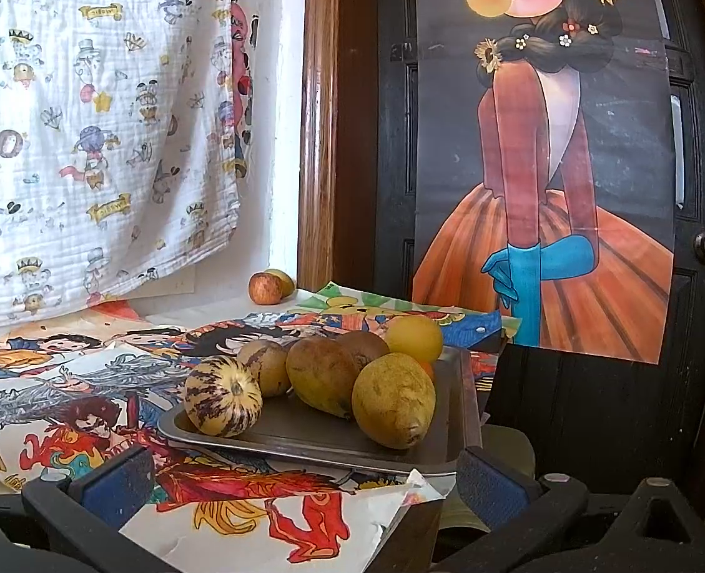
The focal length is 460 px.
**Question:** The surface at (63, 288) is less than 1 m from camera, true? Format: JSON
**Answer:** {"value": true}

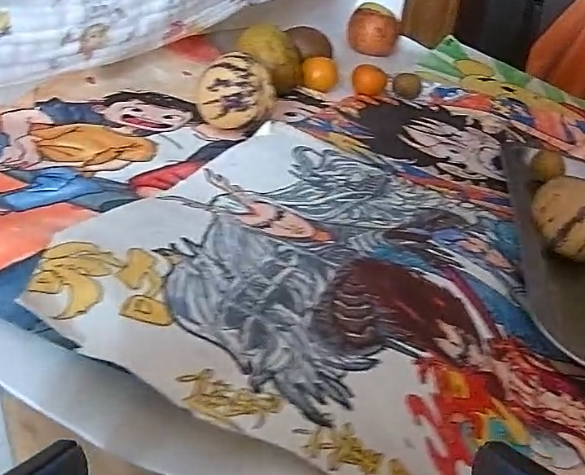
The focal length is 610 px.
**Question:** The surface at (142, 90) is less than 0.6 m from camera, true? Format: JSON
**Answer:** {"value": true}

